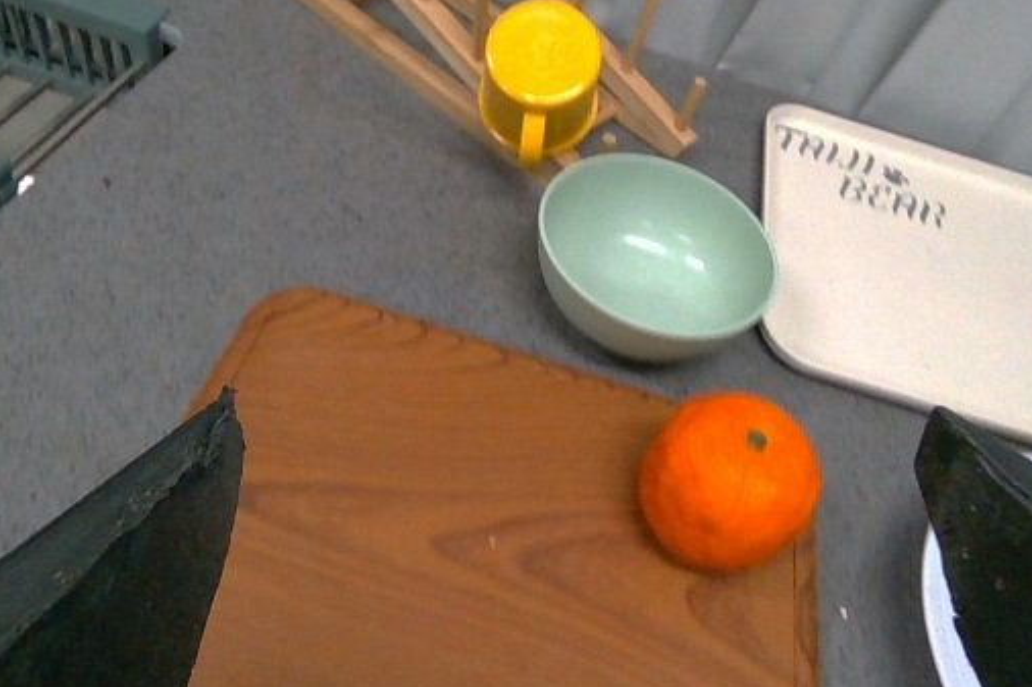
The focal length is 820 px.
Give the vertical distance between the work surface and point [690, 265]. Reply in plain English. Point [690, 265] is 0.017 m above the work surface.
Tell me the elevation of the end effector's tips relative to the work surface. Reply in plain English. To bring its tips level with the work surface, the hand must descend 0.260 m.
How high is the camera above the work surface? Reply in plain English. The lens's height over the work surface is 0.344 m.
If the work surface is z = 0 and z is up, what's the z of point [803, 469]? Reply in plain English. Relative to the work surface, the height of point [803, 469] is 0.075 m.
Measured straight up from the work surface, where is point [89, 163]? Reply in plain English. Relative to the work surface, the height of point [89, 163] is 0.000 m.
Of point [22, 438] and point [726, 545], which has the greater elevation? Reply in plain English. The one that's higher is point [726, 545].
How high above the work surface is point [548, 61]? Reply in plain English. Point [548, 61] is 0.102 m above the work surface.
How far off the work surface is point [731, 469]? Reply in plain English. Relative to the work surface, the height of point [731, 469] is 0.074 m.
